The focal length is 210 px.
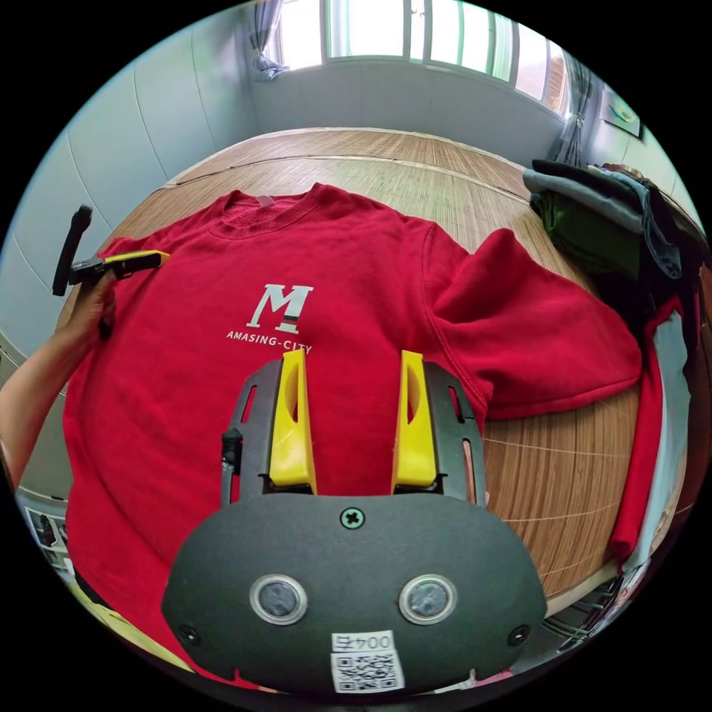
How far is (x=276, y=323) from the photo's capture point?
0.588 ft

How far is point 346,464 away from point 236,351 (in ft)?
0.444

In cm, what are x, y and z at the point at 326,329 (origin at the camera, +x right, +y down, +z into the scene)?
(-2.5, -2.7, 17.5)

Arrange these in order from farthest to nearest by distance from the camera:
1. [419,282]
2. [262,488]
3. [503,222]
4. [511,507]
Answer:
[503,222] > [419,282] > [511,507] > [262,488]

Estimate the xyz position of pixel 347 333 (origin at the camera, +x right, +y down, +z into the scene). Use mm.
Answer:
(-7, -24, 173)

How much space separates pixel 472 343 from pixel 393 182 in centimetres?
35.5

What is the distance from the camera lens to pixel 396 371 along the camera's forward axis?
6.28 inches

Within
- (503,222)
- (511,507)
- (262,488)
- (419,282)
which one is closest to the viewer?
(262,488)

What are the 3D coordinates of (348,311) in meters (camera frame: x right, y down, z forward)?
(-0.006, -0.045, 0.181)

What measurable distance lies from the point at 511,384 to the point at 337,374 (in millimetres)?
142

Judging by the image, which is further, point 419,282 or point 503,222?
point 503,222

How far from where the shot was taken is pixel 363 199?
249 mm

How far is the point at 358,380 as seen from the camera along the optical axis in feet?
0.515

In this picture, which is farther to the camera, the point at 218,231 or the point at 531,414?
the point at 218,231

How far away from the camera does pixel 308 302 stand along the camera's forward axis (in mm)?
187

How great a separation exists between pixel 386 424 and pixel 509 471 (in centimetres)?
11.5

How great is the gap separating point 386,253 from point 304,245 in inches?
3.89

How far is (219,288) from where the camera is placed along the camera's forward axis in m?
0.201

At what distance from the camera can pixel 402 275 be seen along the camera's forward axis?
0.637ft

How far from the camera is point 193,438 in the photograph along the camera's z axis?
0.135 metres

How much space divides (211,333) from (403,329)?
0.188 m

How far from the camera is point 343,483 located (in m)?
0.127

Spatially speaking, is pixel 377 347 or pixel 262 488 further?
pixel 377 347
